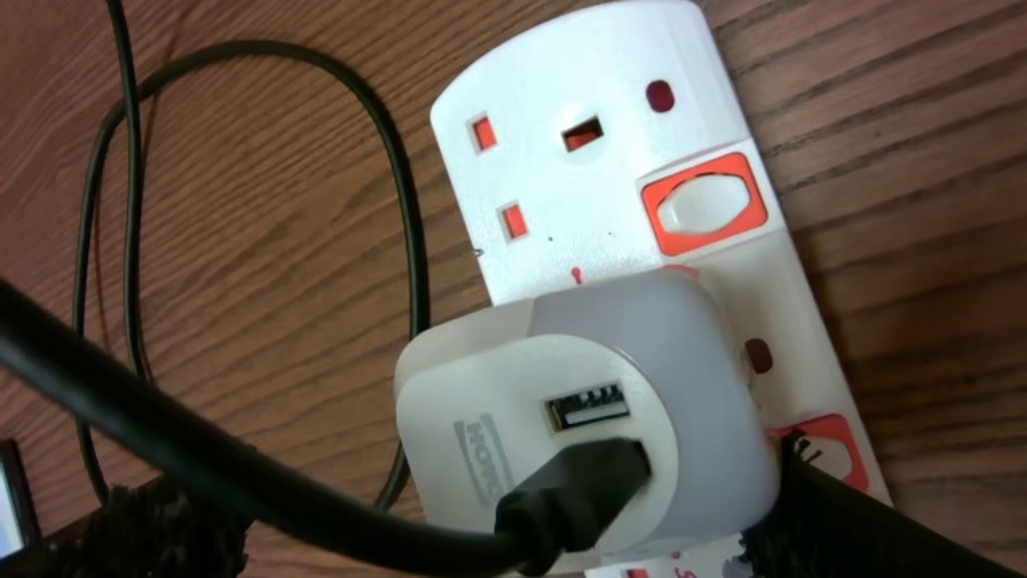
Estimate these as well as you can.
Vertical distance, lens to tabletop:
13.4 centimetres.
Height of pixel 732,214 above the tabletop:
2.2 centimetres.
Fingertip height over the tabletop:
5.4 centimetres.
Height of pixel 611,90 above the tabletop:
2.6 centimetres.
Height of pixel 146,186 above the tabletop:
0.0 centimetres.
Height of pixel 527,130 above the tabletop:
2.6 centimetres.
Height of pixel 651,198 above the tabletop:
2.6 centimetres.
